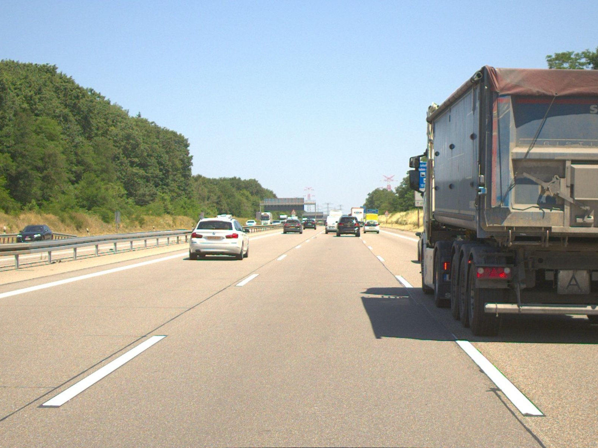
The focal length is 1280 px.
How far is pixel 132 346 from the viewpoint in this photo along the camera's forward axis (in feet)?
48.5

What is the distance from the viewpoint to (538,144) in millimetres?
14128

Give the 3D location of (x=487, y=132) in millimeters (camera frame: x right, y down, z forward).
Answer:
(2295, -1108, 15527)

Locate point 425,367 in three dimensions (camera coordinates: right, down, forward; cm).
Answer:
(128, 144, 1293)

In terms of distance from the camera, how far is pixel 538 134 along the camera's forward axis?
14108 millimetres

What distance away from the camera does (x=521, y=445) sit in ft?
27.9

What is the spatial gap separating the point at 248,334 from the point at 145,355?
272cm

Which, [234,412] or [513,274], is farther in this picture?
[513,274]

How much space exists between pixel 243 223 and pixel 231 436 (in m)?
33.7

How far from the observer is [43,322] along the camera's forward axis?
1776cm

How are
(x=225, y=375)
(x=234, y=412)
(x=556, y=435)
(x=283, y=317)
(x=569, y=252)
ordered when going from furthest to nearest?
1. (x=283, y=317)
2. (x=569, y=252)
3. (x=225, y=375)
4. (x=234, y=412)
5. (x=556, y=435)

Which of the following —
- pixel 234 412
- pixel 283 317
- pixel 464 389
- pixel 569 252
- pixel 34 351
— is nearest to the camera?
pixel 234 412

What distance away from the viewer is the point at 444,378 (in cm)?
1220

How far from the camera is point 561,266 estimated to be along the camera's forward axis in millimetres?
14885

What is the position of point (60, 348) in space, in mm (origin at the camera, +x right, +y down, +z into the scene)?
(-2679, 1386, 14442)

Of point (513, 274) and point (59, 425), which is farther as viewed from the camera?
point (513, 274)

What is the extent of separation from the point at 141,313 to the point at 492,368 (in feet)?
26.4

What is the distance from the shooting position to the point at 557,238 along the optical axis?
1423 centimetres

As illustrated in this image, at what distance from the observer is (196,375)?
12.1 m

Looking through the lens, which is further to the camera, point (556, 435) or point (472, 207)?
point (472, 207)

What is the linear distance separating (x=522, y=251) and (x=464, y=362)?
7.37 feet

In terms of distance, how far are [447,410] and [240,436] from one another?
2078 mm

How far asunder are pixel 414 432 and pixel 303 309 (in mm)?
11852
